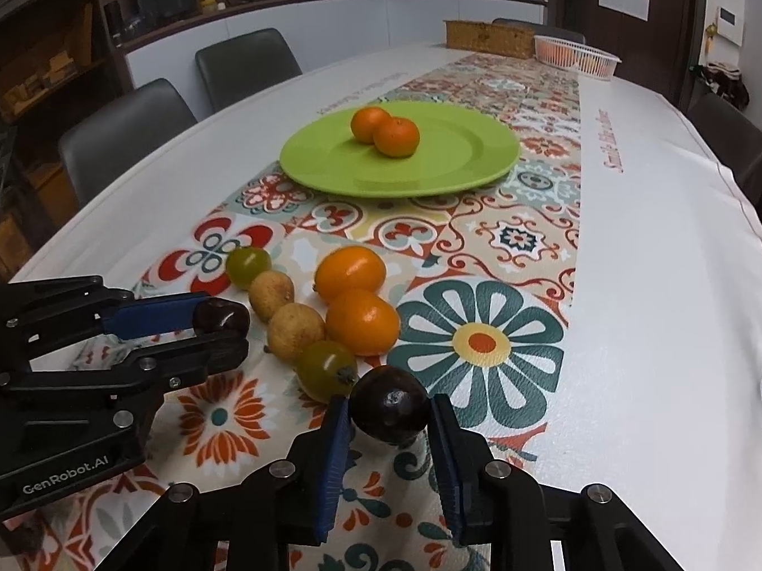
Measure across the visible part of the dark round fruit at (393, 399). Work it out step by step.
Real size ≈ 2.5 cm
Edge pixels: (374, 437), (407, 372)
Apparent size = √((407 - 374)² + (437 - 372)²) = 73 px
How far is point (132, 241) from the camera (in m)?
0.258
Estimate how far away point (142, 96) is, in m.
0.596
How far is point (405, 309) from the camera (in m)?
0.185
